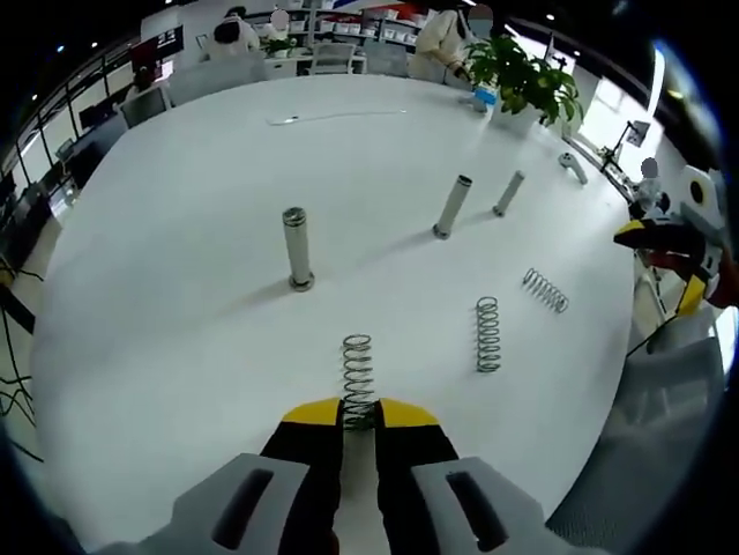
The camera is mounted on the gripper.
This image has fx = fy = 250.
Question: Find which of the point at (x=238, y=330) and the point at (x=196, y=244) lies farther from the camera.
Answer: point at (x=196, y=244)

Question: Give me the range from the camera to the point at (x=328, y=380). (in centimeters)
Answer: 12.8

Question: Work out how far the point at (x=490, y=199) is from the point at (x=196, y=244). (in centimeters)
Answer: 31.5

